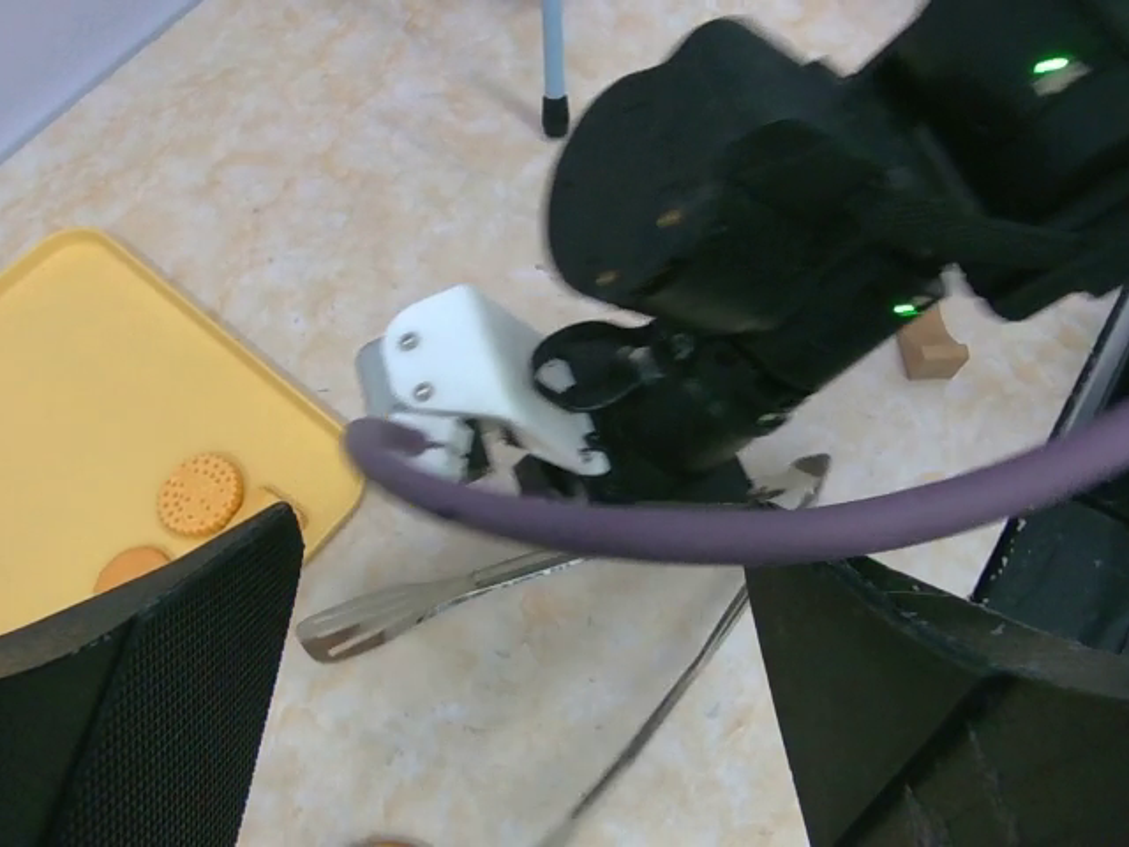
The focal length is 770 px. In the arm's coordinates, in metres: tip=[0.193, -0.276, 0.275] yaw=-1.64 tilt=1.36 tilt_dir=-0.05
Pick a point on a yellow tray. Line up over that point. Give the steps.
Yellow tray: pixel (60, 380)
Where the gripper would land: (566, 710)
Error right in the image ≈ -0.313 m
Error up in the image ≈ 0.196 m
Image right, in the arm's axes = (cos(yaw), sin(yaw)) = (cos(-1.64), sin(-1.64)) = (-0.069, -0.998)
Image up, in the arm's axes = (-sin(yaw), cos(yaw)) = (0.998, -0.069)
Move = error right × image right + error up × image up = -0.313 × (-0.069, -0.998) + 0.196 × (0.998, -0.069) = (0.217, 0.299) m
New position = tip + move = (0.193, -0.276) + (0.217, 0.299) = (0.410, 0.023) m
Distance to move = √(0.217² + 0.299²) = 0.369 m
Lined up before moving (within 0.02 m)? 0.369 ≥ 0.02, so no
